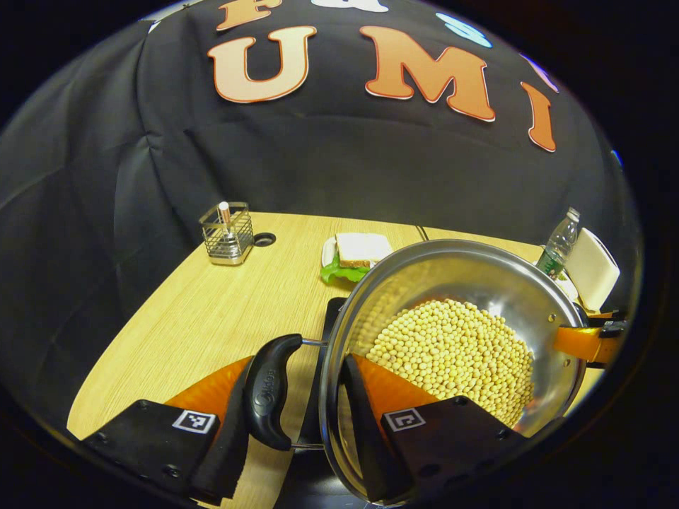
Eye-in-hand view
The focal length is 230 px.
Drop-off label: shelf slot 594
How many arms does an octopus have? An octopus has eight arms.
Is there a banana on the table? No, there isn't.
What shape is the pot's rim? Round.
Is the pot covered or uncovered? The pot is uncovered.
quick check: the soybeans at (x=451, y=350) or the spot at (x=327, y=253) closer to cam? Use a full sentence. Of the soybeans at (x=451, y=350) and the spot at (x=327, y=253), nearest the camera position is the soybeans.
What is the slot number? 594
